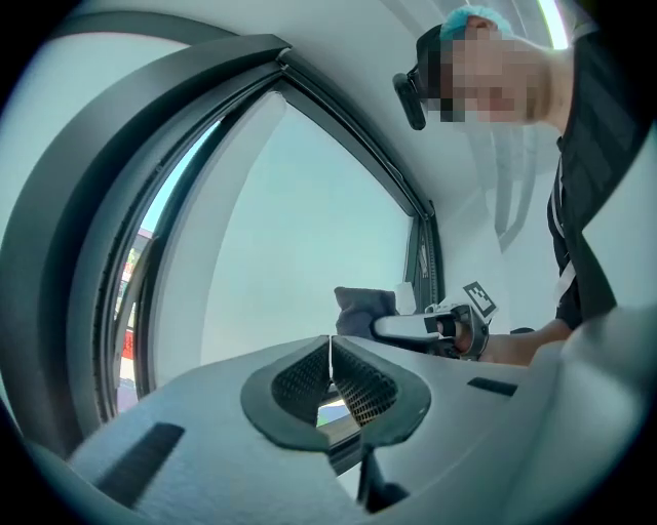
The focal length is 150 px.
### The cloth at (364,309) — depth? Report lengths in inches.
6.7 in

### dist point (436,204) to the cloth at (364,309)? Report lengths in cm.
80.2 cm

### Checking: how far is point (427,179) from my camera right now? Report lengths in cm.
59.1 cm

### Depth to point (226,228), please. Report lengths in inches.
10.1 in

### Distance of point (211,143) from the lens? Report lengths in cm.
18.6 cm

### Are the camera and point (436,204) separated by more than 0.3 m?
yes

